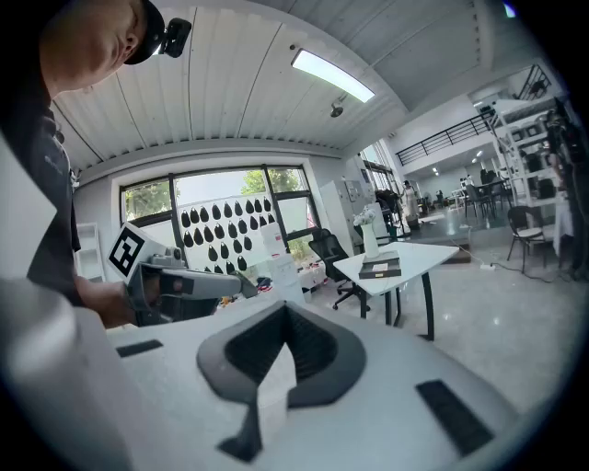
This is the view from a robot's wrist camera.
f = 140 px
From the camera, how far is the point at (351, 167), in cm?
349.9cm
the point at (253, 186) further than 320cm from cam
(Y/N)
N
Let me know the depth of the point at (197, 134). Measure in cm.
157.5cm
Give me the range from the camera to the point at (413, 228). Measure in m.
3.231m
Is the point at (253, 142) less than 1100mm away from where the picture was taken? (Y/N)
N
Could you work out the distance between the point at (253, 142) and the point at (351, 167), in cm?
275.3cm
